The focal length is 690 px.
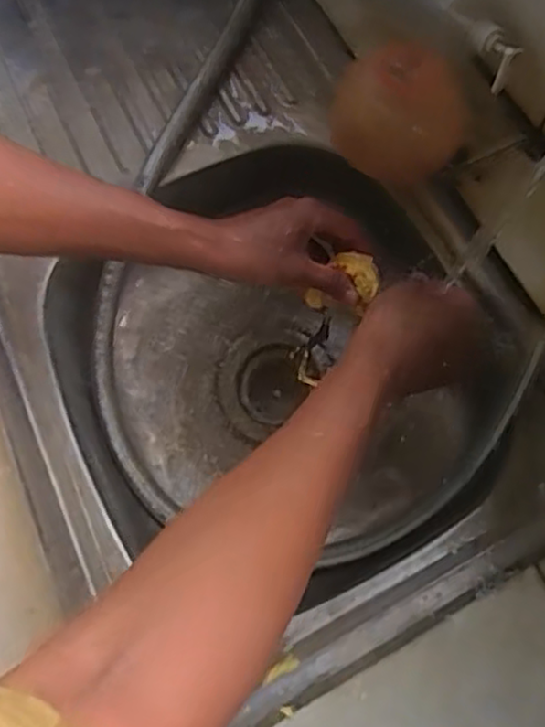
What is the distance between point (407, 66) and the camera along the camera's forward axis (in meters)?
0.509

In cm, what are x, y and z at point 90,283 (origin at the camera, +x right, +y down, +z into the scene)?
(-15.0, -7.2, 57.6)

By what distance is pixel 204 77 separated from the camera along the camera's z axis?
0.585 metres

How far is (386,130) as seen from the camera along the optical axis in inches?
22.05

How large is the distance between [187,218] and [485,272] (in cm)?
24.6

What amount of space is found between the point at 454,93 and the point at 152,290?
13.04 inches

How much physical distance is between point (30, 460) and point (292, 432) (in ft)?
0.752

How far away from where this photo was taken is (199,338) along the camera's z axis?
0.656m

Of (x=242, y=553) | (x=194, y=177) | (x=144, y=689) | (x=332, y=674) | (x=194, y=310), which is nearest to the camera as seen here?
(x=144, y=689)

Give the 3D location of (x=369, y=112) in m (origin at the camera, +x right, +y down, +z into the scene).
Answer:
(0.084, -0.218, 0.554)

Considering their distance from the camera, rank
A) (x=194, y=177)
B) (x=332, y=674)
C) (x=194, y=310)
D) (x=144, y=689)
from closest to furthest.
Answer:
1. (x=144, y=689)
2. (x=332, y=674)
3. (x=194, y=177)
4. (x=194, y=310)

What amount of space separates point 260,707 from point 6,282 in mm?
356

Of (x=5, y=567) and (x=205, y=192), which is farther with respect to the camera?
(x=205, y=192)

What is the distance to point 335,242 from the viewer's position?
21.58 inches

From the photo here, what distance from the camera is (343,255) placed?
522mm

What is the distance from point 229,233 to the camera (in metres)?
0.485

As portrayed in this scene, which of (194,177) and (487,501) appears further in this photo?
(194,177)

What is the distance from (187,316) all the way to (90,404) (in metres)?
0.130

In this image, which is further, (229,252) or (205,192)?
(205,192)

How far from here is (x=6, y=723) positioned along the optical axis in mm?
239

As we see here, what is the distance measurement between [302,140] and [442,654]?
0.417 m

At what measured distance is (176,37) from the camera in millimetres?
624

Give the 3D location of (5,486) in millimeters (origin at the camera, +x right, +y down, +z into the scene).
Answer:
(-185, 79, 510)
